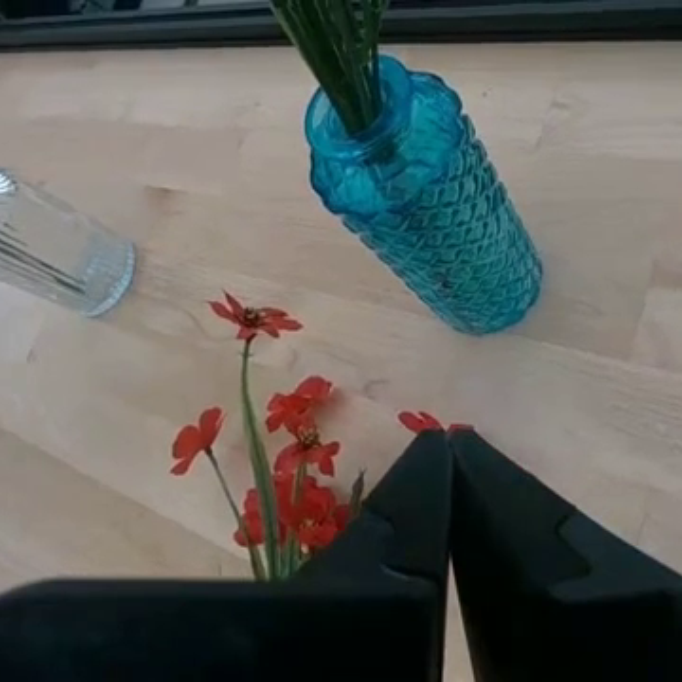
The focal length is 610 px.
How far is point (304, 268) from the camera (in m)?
0.343
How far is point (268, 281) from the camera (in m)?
0.351
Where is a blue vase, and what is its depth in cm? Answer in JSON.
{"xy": [404, 180], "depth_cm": 18.0}
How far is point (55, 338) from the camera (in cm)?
41.6
